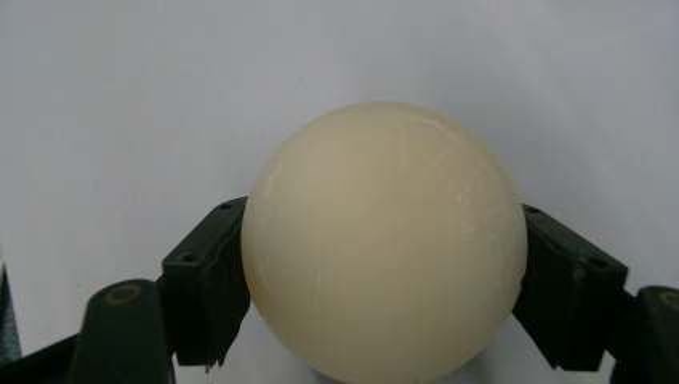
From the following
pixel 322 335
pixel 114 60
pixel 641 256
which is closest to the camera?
pixel 322 335

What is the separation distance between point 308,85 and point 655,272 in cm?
13.4

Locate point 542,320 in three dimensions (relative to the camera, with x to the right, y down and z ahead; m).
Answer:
(0.045, 0.028, 0.076)

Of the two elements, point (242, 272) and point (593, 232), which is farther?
point (593, 232)

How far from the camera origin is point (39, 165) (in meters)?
0.129

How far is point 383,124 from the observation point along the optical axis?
7.4cm

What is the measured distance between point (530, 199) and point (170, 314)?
113 mm

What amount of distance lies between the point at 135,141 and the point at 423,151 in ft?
0.363

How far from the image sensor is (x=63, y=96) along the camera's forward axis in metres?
0.135

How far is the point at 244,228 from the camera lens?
7.8 cm

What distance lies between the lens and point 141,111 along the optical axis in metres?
0.132

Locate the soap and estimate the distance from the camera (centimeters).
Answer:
[383, 240], 6.8 centimeters

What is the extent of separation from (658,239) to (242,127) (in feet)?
0.485

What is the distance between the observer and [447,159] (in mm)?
71

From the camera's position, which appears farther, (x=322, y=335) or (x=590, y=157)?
(x=590, y=157)

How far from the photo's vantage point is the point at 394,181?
0.070 meters

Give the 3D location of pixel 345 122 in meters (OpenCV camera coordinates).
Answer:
(0.001, -0.015, 0.076)

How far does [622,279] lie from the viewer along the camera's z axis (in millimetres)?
63
